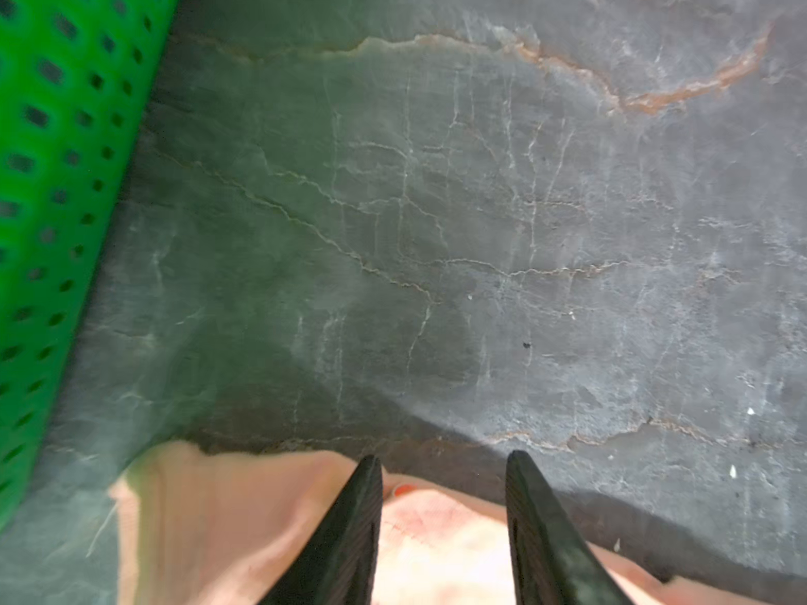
The green basket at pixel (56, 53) — how much sideways and how much up or down to line up? Aligning the claw with the green basket in the tool frame takes 2.8 inches to the left and 3.7 inches up.
Determine the axial distance between the fingertips and the green basket. Looking down the gripper's axis, the fingertips are behind the green basket by 0.5 inches.
